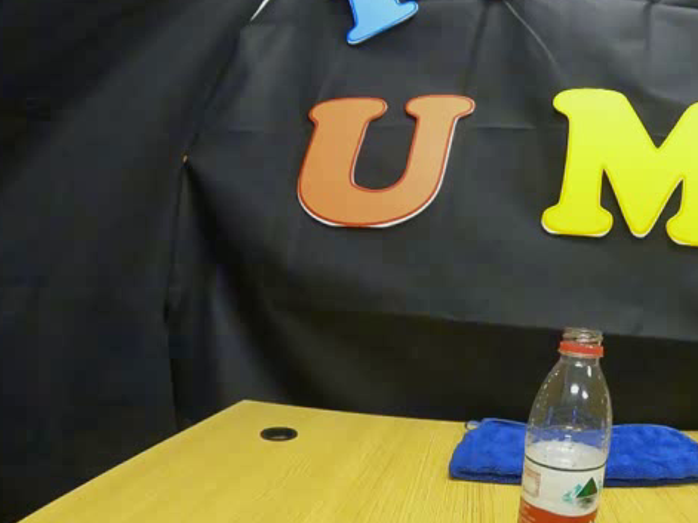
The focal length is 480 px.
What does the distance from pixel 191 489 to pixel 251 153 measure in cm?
65.1

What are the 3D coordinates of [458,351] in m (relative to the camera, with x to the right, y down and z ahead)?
(0.160, 0.151, 0.674)

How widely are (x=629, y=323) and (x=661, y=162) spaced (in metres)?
0.302

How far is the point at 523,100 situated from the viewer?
719 millimetres

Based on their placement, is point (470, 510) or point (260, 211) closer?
point (470, 510)

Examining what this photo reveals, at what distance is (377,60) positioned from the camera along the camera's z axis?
858mm

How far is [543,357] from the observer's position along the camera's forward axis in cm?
62.0

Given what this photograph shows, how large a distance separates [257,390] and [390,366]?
0.269m

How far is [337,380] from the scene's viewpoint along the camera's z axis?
75.4 centimetres

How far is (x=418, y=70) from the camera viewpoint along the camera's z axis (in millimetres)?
816

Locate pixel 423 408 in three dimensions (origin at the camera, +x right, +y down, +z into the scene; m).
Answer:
(0.107, 0.254, 0.694)

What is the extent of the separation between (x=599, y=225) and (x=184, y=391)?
799 millimetres

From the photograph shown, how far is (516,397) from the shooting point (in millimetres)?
633

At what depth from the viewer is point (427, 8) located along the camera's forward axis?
85.3cm

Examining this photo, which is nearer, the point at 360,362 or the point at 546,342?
the point at 546,342

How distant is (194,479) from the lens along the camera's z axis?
0.461m

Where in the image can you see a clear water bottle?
(560,464)
